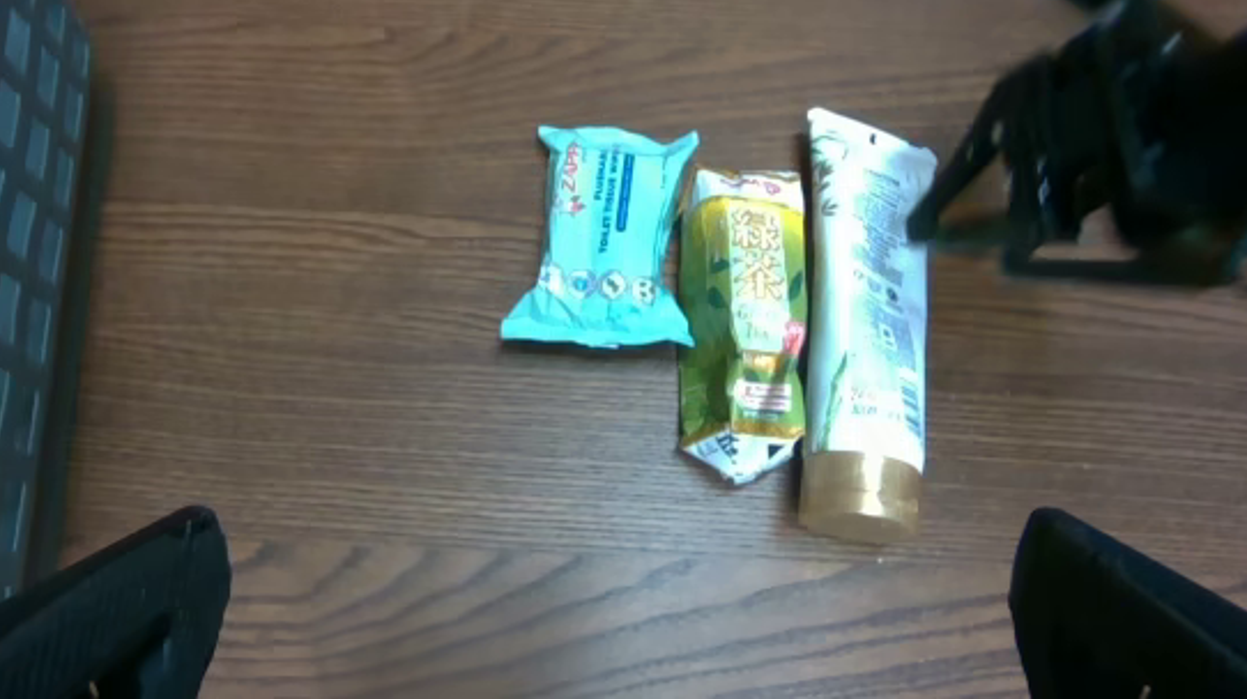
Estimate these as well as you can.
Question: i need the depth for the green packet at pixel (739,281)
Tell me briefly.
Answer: The green packet at pixel (739,281) sits 32.3 centimetres from the camera.

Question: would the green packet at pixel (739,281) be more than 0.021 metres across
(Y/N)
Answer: Y

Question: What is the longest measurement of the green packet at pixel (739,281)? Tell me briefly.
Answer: A ruler laid along the green packet at pixel (739,281) would read about 14.0 centimetres.

